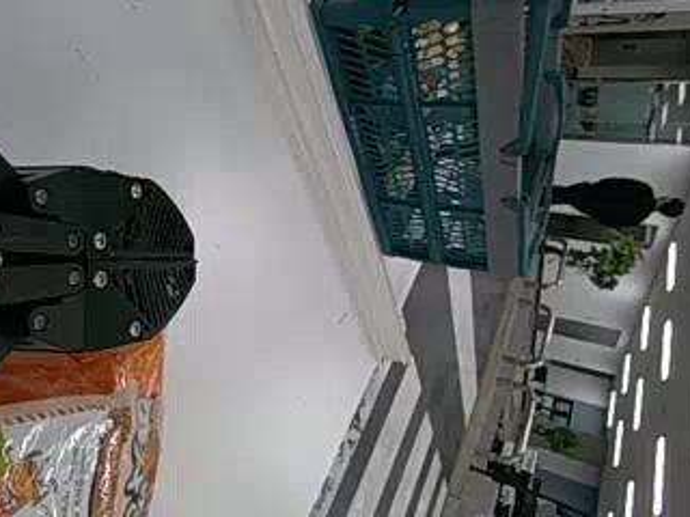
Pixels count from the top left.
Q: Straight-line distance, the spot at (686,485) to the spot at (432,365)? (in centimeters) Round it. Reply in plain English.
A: The segment joining the spot at (686,485) and the spot at (432,365) has a length of 468 centimeters.
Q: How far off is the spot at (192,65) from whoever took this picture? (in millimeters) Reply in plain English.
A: The range from the camera to the spot at (192,65) is 263 millimeters.
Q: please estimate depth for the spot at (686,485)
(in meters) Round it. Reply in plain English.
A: The estimated depth of the spot at (686,485) from the camera is 6.04 meters.
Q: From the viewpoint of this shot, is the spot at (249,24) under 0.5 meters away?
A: Yep.
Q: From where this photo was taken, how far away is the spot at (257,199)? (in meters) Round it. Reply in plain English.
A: From the lens, the spot at (257,199) is about 0.33 meters away.
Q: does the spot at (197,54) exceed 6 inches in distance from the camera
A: Yep.
